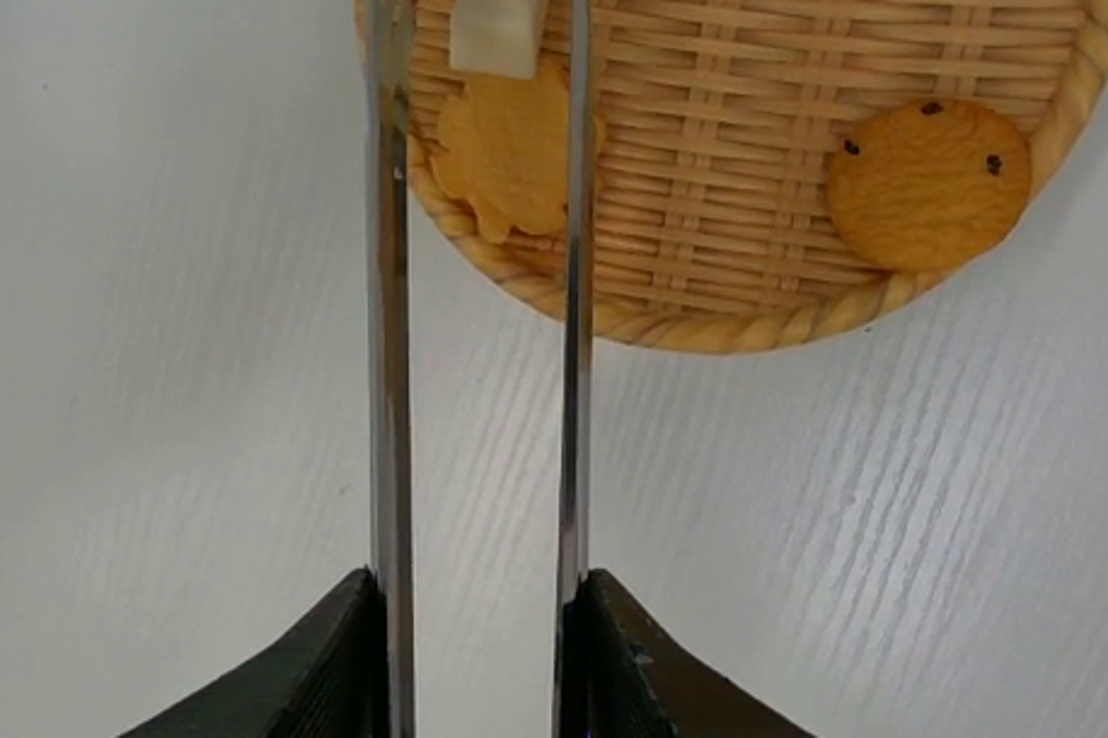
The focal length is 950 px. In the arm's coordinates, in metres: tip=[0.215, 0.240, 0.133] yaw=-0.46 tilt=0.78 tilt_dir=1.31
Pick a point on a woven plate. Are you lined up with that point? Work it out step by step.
Woven plate: pixel (777, 6)
Spot straight below the gripper: (564, 481)
Offset right in the picture ≈ 0.052 m
Offset up in the picture ≈ 0.120 m
Picture right, in the arm's axes = (cos(yaw), sin(yaw)) = (cos(-0.46), sin(-0.46)) = (0.896, -0.444)
Picture up, in the arm's axes = (-sin(yaw), cos(yaw)) = (0.444, 0.896)
Move = offset right · picture right + offset up · picture up = 0.052 · (0.896, -0.444) + 0.120 · (0.444, 0.896) = (0.100, 0.084) m
Target = tip + move = (0.215, 0.240) + (0.100, 0.084) = (0.315, 0.324) m
Distance to move = √(0.100² + 0.084²) = 0.131 m
Lined up (within 0.02 m)? 0.131 ≥ 0.02, so no
